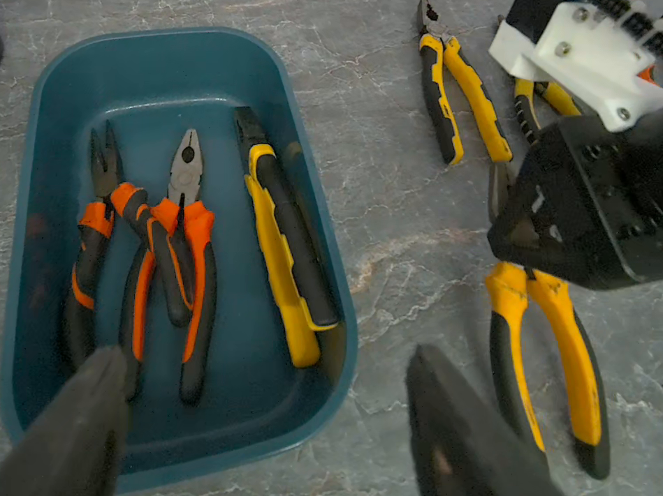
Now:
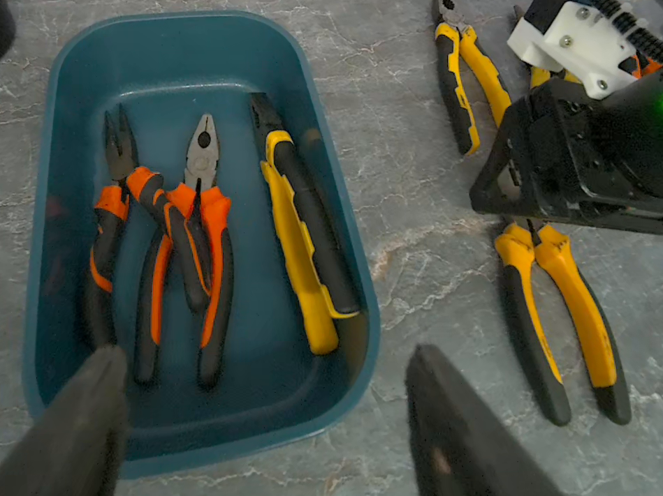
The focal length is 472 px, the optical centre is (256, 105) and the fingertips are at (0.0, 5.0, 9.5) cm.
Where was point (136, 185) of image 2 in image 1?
[120, 201]
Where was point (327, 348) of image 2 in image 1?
[308, 361]
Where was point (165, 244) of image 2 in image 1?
[148, 259]
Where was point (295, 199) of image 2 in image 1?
[276, 212]
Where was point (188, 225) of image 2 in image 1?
[172, 240]
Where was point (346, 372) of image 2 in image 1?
[327, 385]
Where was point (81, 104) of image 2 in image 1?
[66, 122]
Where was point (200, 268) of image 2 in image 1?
[182, 283]
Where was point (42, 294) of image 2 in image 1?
[22, 313]
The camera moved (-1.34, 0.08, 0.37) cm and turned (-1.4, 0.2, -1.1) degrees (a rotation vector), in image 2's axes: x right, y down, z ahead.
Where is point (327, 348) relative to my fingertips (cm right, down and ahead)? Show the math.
Match in image 1: (308, 361)
Lens distortion: small
With the camera's turn undone = (308, 361) rotated by (1.4, -0.2, 1.1) degrees = (301, 347)
Shift in x = 301 − 327 = -26 px
Pixels from centre = 301 − 256 = 45 px
Depth = (focal length × move right − pixels from centre × move ahead) / shift = (472 × (-1.34) − 45 × 0.37) / (-26) = (-632.48 − 16.65) / (-26) = -649.13 / (-26) = 25.0 cm
Right of the camera ≈ 3.7 cm
Down from the camera ≈ 12.1 cm
Offset = (right, down, depth) − fingertips = (3.7, 12.1, 25.0) − (0.0, 5.0, 9.5) = (3.7, 7.1, 15.5) cm
Between the fingers? no
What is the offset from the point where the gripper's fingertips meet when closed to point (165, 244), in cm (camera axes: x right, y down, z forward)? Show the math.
Match in image 1: (148, 259)
Lens distortion: small
With the camera's turn undone = (148, 259) rotated by (1.4, -0.2, 1.1) degrees = (144, 244)
Shift in x = 144 − 165 = -21 px
Pixels from centre = 144 − 256 = -112 px
Depth = (focal length × move right − pixels from centre × move ahead) / shift = (472 × (-1.34) − (-112) × 0.37) / (-21) = (-632.48 − (-41.44)) / (-21) = -591.04 / (-21) = 28.1 cm
Right of the camera ≈ -5.4 cm
Down from the camera ≈ 7.8 cm
Offset = (right, down, depth) − fingertips = (-5.4, 7.8, 28.1) − (0.0, 5.0, 9.5) = (-5.4, 2.8, 18.6) cm
Between the fingers? no
